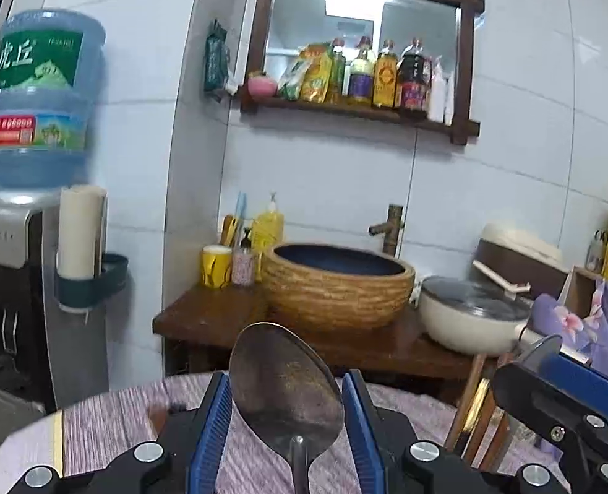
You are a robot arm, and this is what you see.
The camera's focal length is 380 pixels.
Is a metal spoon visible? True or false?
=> True.
